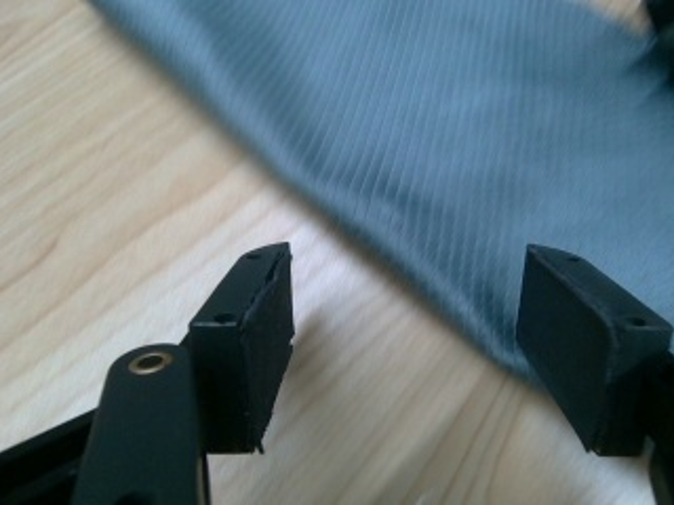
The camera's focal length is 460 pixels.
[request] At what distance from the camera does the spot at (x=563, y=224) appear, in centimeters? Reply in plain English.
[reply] Roughly 11.9 centimeters.
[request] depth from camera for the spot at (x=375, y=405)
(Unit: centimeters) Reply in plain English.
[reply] 10.4 centimeters.
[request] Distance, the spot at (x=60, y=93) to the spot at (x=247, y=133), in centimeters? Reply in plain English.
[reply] About 6.9 centimeters, straight-line.
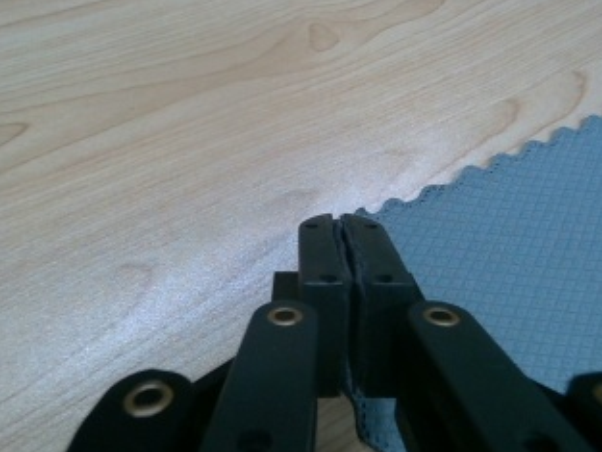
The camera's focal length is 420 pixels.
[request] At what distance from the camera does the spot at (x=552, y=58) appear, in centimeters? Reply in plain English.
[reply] Roughly 16.1 centimeters.
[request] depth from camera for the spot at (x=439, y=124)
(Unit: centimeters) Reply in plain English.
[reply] 14.2 centimeters.
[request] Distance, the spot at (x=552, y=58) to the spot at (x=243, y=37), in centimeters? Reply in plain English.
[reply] About 11.9 centimeters, straight-line.
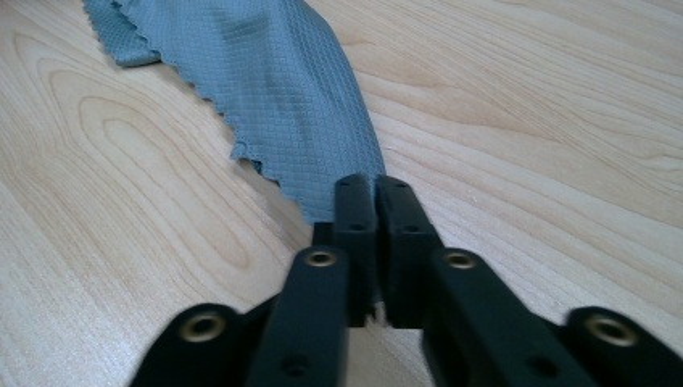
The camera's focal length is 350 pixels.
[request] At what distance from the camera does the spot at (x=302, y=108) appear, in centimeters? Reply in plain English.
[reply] Roughly 12.8 centimeters.
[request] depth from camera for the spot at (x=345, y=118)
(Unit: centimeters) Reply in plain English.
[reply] 12.6 centimeters.
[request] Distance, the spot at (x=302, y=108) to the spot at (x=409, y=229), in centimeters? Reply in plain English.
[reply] About 7.0 centimeters, straight-line.
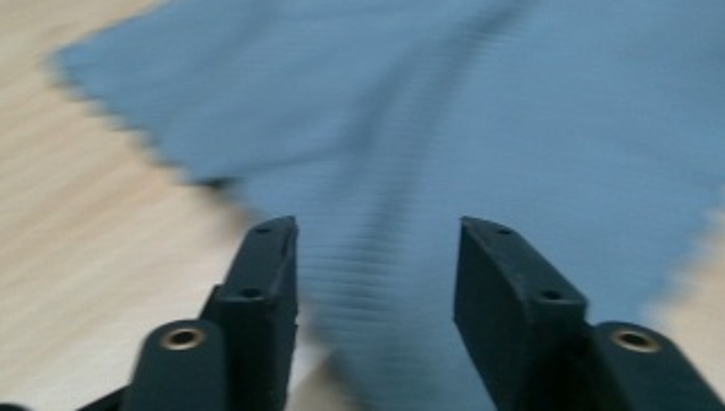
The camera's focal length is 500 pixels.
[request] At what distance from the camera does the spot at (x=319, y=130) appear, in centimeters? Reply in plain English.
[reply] Roughly 17.2 centimeters.
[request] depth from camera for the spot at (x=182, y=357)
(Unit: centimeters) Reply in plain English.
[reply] 6.2 centimeters.
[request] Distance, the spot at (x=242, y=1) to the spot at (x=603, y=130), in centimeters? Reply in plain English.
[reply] About 16.1 centimeters, straight-line.
